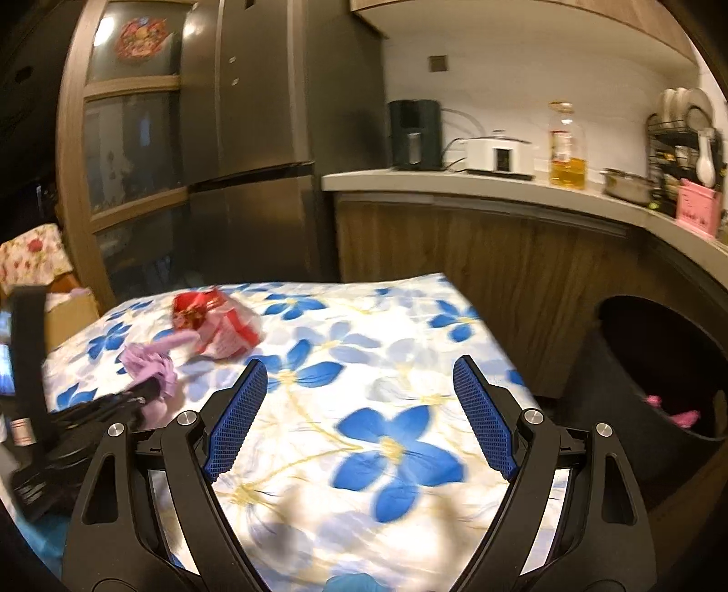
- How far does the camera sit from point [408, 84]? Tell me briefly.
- The distance between the lens and point [408, 84] is 1038 mm.
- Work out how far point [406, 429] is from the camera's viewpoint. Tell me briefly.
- The depth of point [406, 429] is 195 mm.
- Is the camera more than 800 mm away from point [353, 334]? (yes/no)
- No.
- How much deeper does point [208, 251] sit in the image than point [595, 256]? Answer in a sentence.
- In this image, point [208, 251] is behind point [595, 256] by roughly 558 mm.
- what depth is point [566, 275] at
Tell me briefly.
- In camera coordinates, point [566, 275] has a depth of 616 mm.
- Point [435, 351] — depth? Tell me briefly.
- The camera's distance to point [435, 351] comes out to 297 mm.
